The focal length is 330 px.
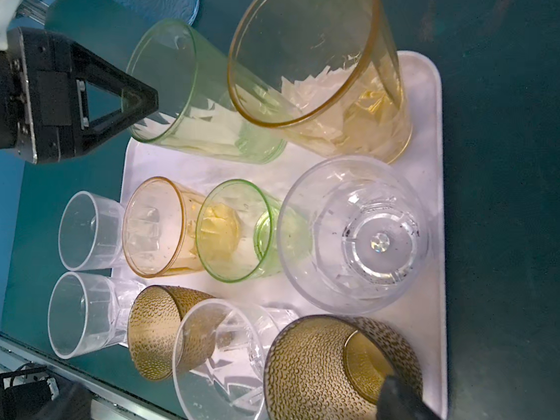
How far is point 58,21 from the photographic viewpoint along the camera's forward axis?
69.1 cm

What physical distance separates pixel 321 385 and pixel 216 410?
0.257ft

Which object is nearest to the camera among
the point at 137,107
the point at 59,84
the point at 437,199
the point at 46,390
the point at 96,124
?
the point at 59,84

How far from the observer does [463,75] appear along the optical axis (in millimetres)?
267

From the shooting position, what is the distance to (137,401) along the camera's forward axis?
0.388 metres

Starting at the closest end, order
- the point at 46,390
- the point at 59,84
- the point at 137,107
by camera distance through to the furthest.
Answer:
the point at 59,84 < the point at 137,107 < the point at 46,390

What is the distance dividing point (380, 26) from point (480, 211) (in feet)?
0.501

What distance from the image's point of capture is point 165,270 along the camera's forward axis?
0.869ft

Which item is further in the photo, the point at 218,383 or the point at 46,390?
the point at 46,390

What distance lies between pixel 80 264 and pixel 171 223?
0.454 feet

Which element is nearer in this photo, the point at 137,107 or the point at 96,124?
the point at 96,124

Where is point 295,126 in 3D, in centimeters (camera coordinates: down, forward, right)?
(-3.8, 16.5, 0.6)

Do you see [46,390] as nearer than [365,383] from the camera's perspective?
No

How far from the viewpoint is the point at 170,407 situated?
0.360 metres

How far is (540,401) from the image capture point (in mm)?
222

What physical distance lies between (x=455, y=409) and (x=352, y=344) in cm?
6.9

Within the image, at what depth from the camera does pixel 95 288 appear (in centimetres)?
33.0

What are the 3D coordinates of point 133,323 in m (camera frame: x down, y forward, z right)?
(0.098, 0.292, -0.135)

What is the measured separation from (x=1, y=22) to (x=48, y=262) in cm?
51.3

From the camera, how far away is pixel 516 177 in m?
0.243

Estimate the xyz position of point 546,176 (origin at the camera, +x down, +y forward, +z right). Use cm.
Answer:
(-1.9, 23.6, 16.1)

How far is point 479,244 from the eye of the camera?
0.811 feet

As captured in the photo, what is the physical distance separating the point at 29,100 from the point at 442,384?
0.299 m
